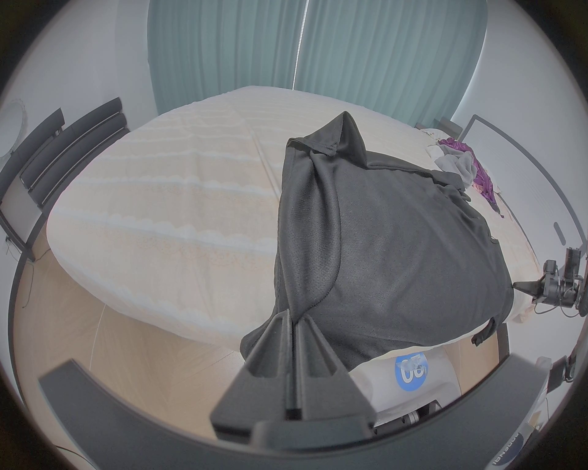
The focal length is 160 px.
<question>Can you estimate how far pixel (156, 220) is from pixel (296, 297)?
A. 9.7 centimetres
B. 16.7 centimetres
C. 28.7 centimetres</question>
<answer>B.</answer>
<question>Estimate the distance from the camera to pixel (296, 297).
A. 10.4 centimetres
B. 5.1 centimetres</question>
<answer>A.</answer>
<question>Please tell me the depth of pixel (251, 190) as seen from the camera.
A. 4.5 centimetres
B. 2.3 centimetres
C. 18.6 centimetres
D. 9.2 centimetres</question>
<answer>C.</answer>
<question>Which has the larger depth value, pixel (159, 154) or pixel (411, 287)?
A. pixel (411, 287)
B. pixel (159, 154)</question>
<answer>B.</answer>
<question>If I'm looking through this camera, how far away is pixel (156, 220)?
A. 29.4 centimetres
B. 14.1 centimetres</question>
<answer>B.</answer>
<question>Let me know the depth of pixel (369, 248).
A. 33.4 centimetres
B. 10.7 centimetres
C. 15.6 centimetres
D. 22.8 centimetres</question>
<answer>C.</answer>
<question>what depth is pixel (397, 110) at
A. 516.8 centimetres
B. 240.9 centimetres
C. 112.3 centimetres</question>
<answer>C.</answer>
<question>Could you tell me how far apart pixel (397, 110) and pixel (411, 287) really are?
A. 106.7 centimetres
B. 184.8 centimetres</question>
<answer>B.</answer>
